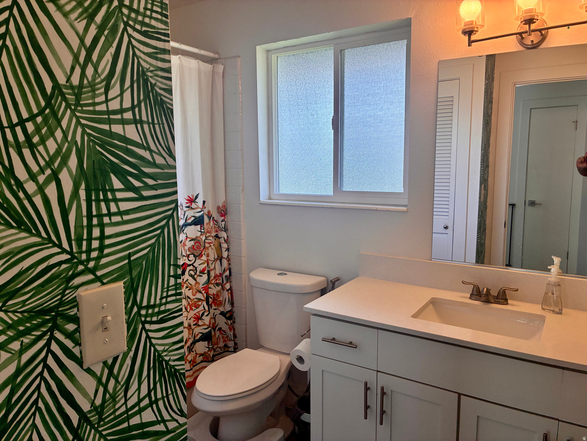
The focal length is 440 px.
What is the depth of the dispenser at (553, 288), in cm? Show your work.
Edges: (551, 255), (551, 312)
Real size ~ 22.7 cm
Size in pixels = 312 - 255 = 57 px
Depth = focal length * real size / size in pixels = 440 * 22.7 / 57 = 175.2 cm
